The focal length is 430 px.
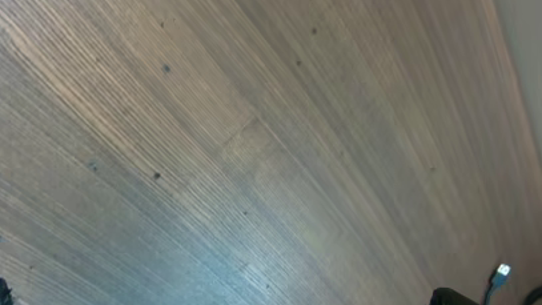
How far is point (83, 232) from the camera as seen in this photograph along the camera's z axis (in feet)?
0.987

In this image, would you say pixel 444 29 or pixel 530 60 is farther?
pixel 530 60

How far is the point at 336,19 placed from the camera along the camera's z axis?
14.70 inches

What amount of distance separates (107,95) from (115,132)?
0.027m

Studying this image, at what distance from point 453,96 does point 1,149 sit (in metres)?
0.433

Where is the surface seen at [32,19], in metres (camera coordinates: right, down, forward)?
(-0.146, -0.082, 0.249)

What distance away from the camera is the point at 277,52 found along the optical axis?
351 millimetres

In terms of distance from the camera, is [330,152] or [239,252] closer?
[239,252]

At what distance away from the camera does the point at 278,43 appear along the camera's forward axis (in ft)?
1.146

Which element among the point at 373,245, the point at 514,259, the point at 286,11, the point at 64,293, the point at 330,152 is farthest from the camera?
the point at 514,259

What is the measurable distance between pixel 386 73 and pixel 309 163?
0.115 meters

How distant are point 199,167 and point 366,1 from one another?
0.674 feet

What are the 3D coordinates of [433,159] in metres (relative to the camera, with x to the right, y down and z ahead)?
(0.176, 0.007, 0.494)

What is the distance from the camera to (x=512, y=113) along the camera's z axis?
1.814ft

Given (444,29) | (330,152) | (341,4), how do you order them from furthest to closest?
(444,29)
(330,152)
(341,4)

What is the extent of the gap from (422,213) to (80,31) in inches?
16.16

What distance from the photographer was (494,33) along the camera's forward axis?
492 millimetres

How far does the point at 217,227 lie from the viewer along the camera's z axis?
0.363 meters

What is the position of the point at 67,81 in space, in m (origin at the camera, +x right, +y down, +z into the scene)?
(-0.133, -0.046, 0.269)

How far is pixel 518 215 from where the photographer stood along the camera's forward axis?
2.060 feet

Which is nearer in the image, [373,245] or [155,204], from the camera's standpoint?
[155,204]

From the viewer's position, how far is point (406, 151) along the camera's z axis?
46.7 centimetres

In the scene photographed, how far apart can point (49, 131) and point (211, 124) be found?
0.387 feet
